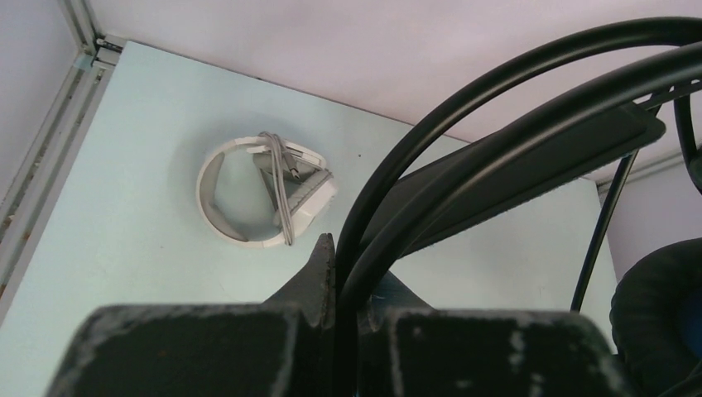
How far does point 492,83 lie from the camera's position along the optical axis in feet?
0.28

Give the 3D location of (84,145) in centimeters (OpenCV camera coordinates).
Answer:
(-39.9, -7.9, 52.1)

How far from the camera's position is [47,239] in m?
0.47

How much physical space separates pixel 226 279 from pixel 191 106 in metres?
0.30

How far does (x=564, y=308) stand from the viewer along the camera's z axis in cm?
74.7

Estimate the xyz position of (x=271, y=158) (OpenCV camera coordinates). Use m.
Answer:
(-0.123, -0.061, 0.529)

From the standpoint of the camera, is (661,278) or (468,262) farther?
(468,262)

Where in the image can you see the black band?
(513,124)

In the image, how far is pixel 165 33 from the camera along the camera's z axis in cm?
59.4

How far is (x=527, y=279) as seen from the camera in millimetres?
737

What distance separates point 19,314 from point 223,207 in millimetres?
272

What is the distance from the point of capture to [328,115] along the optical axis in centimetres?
69.8

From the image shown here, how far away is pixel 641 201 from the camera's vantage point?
2.849ft

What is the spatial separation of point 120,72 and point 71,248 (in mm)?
294

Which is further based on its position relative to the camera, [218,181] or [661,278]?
[218,181]

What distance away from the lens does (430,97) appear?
690 mm

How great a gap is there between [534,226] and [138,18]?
863mm

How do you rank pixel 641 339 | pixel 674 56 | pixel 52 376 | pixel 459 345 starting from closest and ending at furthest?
pixel 459 345, pixel 674 56, pixel 641 339, pixel 52 376
